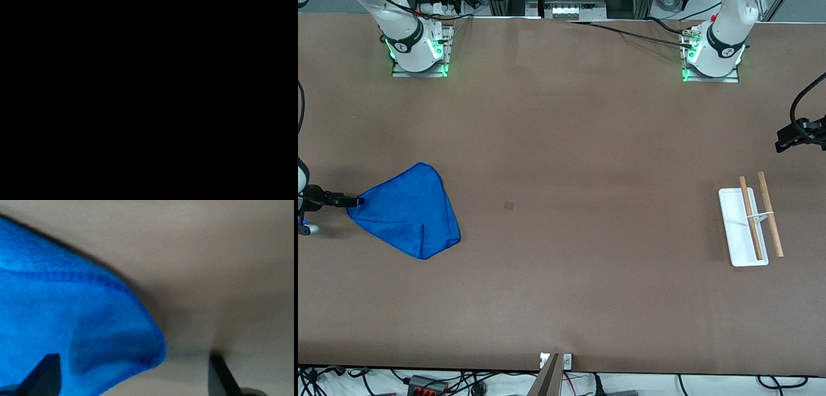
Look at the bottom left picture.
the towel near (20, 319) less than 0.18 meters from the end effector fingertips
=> Yes.
